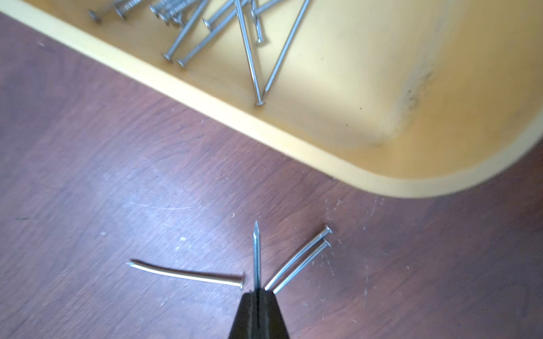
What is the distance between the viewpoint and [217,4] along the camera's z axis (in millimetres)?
124

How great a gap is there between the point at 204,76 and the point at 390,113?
0.107 m

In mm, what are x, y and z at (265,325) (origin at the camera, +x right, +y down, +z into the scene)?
(-2, 47, 73)

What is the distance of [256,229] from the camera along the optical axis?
138mm

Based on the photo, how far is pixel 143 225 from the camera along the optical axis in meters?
0.135

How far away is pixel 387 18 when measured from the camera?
131 mm

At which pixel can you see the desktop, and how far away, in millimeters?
[50,188], 131 millimeters

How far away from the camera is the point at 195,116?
0.132 meters

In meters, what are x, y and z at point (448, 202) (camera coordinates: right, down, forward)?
(0.106, 0.019, 0.143)

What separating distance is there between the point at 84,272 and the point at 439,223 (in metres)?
0.221

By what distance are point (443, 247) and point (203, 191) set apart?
0.494 ft

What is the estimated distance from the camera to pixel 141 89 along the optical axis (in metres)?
0.130

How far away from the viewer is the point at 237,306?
141mm

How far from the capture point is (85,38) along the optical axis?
6.5cm

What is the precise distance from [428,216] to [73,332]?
0.234 m
